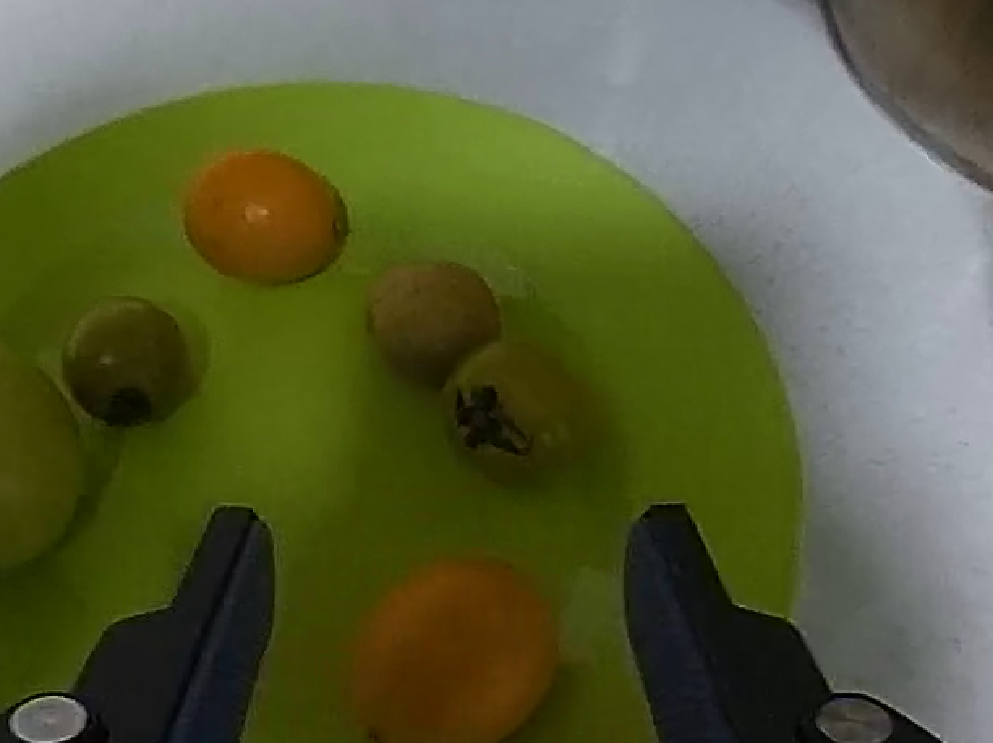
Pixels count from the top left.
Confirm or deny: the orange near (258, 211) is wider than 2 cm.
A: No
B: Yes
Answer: B
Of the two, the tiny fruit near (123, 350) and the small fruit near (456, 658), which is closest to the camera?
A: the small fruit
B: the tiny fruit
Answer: A
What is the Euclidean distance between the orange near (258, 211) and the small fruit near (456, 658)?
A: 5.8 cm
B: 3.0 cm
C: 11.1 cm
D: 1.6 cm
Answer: C
